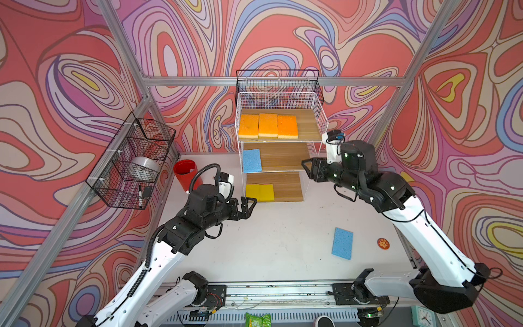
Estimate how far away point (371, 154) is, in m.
0.438
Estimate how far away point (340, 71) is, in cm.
92.9
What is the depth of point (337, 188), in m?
1.083
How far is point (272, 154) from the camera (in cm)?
88.1
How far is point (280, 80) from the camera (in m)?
0.905
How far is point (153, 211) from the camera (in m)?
1.006
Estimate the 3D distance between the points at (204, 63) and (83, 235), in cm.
78.9
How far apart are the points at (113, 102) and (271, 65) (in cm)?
65.9
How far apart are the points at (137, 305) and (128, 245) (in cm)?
52.1
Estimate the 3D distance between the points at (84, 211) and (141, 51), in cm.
66.9
